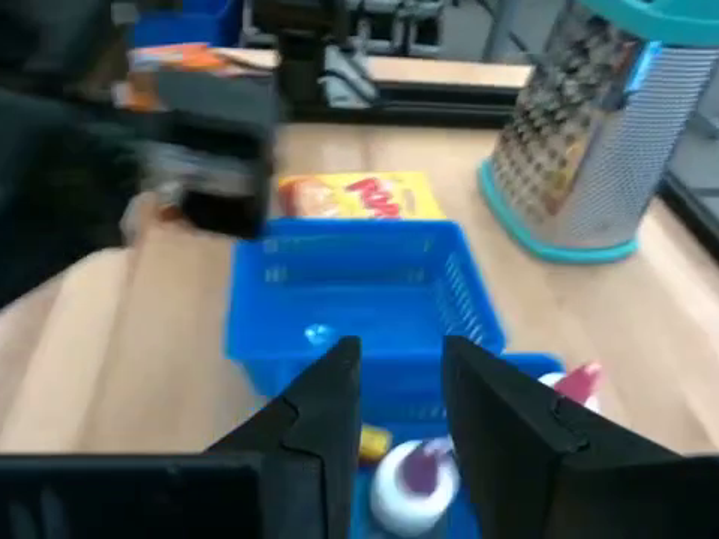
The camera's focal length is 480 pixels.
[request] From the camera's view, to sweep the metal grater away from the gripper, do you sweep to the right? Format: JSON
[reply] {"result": "yes"}
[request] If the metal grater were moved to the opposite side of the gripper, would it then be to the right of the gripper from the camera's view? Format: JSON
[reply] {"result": "no"}
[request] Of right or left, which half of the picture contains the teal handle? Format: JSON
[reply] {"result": "right"}
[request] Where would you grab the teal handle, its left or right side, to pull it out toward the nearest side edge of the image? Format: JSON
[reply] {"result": "right"}
